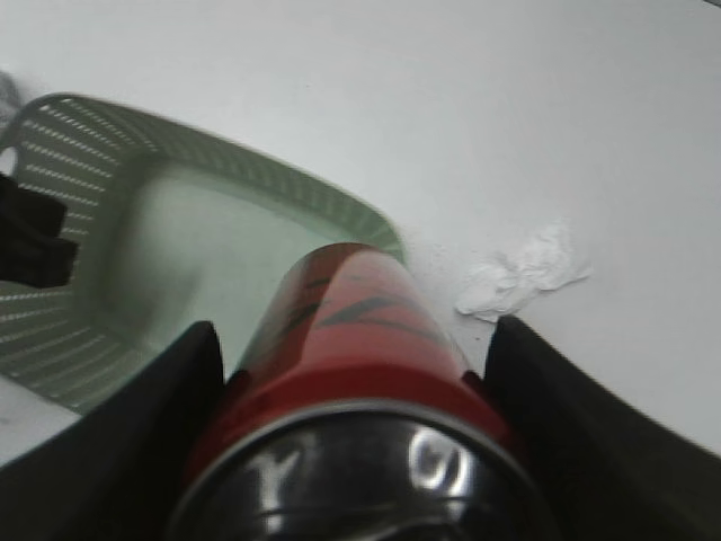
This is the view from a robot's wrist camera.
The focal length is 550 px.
Q1. Actual length of the tissue near (552, 259), please. [cm]
A1. 9.9 cm or so.

Q2. What gripper opening do I need for the tissue near (552, 259) in cm?
A2. 3.7 cm

Q3. Distance, the basket near (188, 224) to the tissue near (552, 259) in cm?
A3. Estimated: 25.7 cm.

